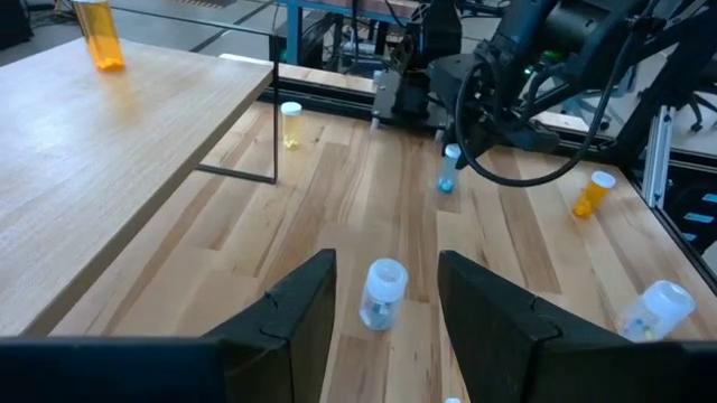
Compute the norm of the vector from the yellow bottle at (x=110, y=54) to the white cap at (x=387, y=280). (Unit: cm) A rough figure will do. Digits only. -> 30
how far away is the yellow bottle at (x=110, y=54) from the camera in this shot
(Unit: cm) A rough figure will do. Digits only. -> 31
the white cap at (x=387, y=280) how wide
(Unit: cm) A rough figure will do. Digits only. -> 3
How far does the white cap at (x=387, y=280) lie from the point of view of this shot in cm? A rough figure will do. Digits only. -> 29
